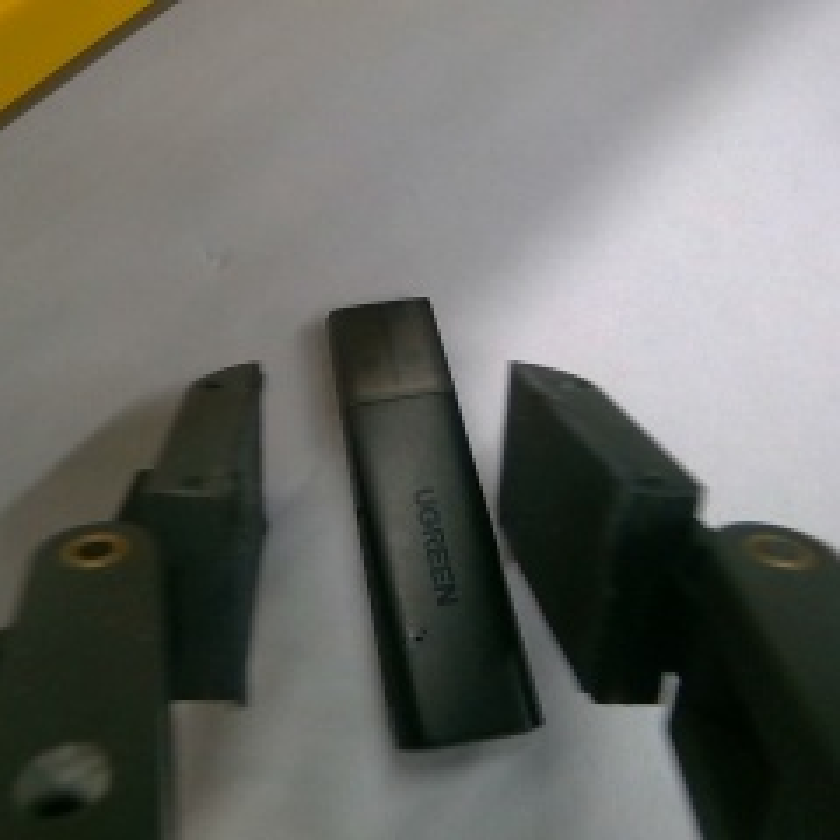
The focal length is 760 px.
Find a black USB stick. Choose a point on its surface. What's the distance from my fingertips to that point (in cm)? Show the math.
Where the fingertips would meet: pixel (376, 433), depth: about 11.2 cm
Black USB stick: pixel (460, 691), depth: about 9.4 cm
Ahead = object depth - fingertip depth = 9.4 - 11.2 = -1.8 cm
Right of the fingertips: about 0.9 cm
Down from the fingertips: about 3.2 cm
Total distance = sqrt(ahead^2 + right^2 + down^2) = sqrt((-1.8)^2 + 0.9^2 + 3.2^2) = 3.8 cm
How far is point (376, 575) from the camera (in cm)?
10.1
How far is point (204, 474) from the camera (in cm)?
7.5
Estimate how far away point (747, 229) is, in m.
0.128
